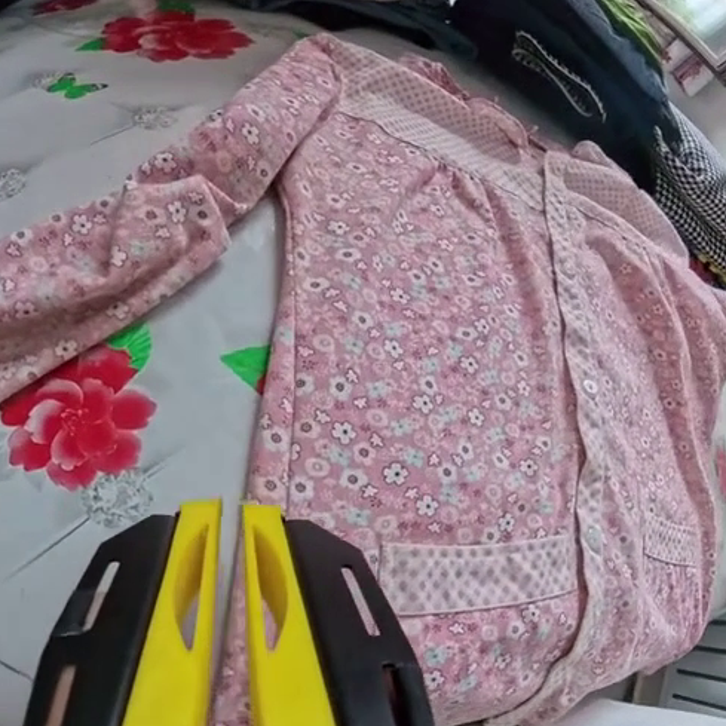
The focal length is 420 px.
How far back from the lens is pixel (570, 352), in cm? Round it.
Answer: Roughly 31 cm.
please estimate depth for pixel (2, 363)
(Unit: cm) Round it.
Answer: Looks like 15 cm.
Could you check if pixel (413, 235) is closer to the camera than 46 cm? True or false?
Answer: True.
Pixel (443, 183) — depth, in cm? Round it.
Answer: 33 cm from the camera.
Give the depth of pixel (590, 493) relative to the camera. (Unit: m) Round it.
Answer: The depth is 0.27 m.
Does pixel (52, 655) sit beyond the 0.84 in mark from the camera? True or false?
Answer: True.
